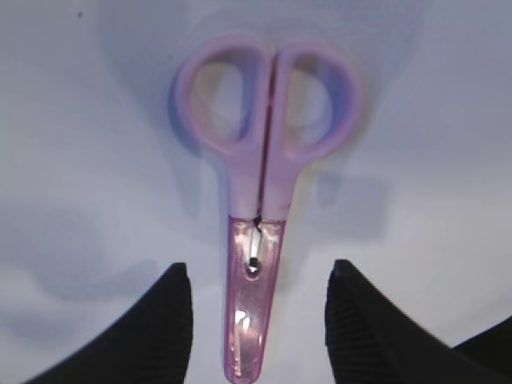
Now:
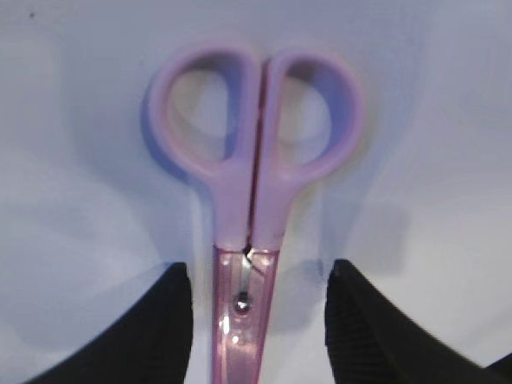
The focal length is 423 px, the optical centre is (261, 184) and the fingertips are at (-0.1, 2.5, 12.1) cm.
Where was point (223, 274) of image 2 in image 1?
[236, 241]
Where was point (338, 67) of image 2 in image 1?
[337, 60]
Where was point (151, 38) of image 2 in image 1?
[178, 35]
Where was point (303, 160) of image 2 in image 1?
[306, 142]
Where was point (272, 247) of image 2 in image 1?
[280, 218]
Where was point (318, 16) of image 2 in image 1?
[321, 16]
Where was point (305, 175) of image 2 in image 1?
[308, 155]
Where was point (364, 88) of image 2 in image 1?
[361, 79]
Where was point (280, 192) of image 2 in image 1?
[286, 169]
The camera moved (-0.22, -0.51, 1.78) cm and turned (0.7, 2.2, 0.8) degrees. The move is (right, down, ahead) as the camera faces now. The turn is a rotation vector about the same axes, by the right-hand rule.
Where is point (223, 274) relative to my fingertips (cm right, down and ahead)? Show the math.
Match in image 1: (236, 241)
Lens distortion: small
Corrected for the turn = (236, 241) rotated by (-0.7, -2.2, -0.8) degrees = (220, 247)
Parallax in y = 247 - 274 = -27 px
Pixels from centre = 247 - 184 = 63 px
Depth = (focal length * move down - pixels from centre * move ahead) / parallax = (423 * (-0.51) - 63 * 1.78) / (-27) = (-215.73 - 112.14) / (-27) = -327.87 / (-27) = 12.1 cm
Right of the camera = (x - centre x) * depth / focal length = (223 - 261) * 12.1 / 423 = -1.1 cm
Down from the camera = (y - centre y) * depth / focal length = (274 - 184) * 12.1 / 423 = 2.6 cm
From the fingertips = (right, down, depth) - fingertips = (-1.1, 2.6, 12.1) - (-0.1, 2.5, 12.1) = (-1.0, 0.1, 0.0) cm
Between the fingers? yes
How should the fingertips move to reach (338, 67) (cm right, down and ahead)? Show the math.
Match in image 1: (337, 60)
Lens distortion: small
Corrected for the turn = (337, 60) rotated by (-0.7, -2.2, -0.8) degrees = (318, 65)
Parallax in x = 318 - 338 = -20 px
Pixels from centre = 318 - 261 = 57 px
Depth = (focal length * move right - pixels from centre * move ahead) / parallax = (423 * (-0.22) - 57 * 1.78) / (-20) = (-93.06 - 101.46) / (-20) = -194.52 / (-20) = 9.7 cm
Right of the camera = (x - centre x) * depth / focal length = (338 - 261) * 9.7 / 423 = 1.8 cm
Down from the camera = (y - centre y) * depth / focal length = (67 - 184) * 9.7 / 423 = -2.7 cm
From the fingertips = (right, down, depth) - fingertips = (1.8, -2.7, 9.7) - (-0.1, 2.5, 12.1) = (1.9, -5.2, -2.4) cm
Between the fingers? no
